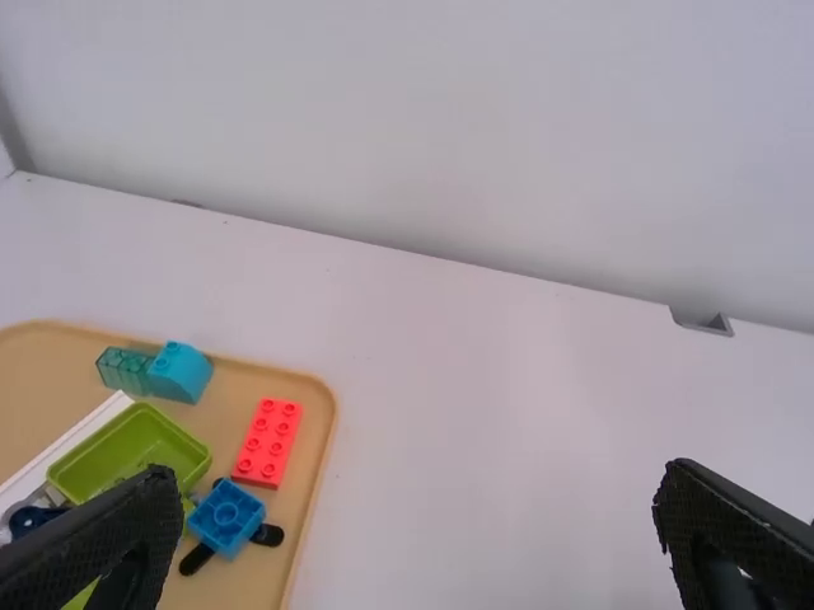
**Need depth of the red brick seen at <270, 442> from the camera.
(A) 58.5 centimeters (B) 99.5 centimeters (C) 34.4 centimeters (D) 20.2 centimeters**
C

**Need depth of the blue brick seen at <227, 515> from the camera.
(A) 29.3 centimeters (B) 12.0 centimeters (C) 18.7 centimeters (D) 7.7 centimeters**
A

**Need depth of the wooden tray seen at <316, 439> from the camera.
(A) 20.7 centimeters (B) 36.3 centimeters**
B

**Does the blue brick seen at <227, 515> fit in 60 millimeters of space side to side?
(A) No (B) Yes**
B

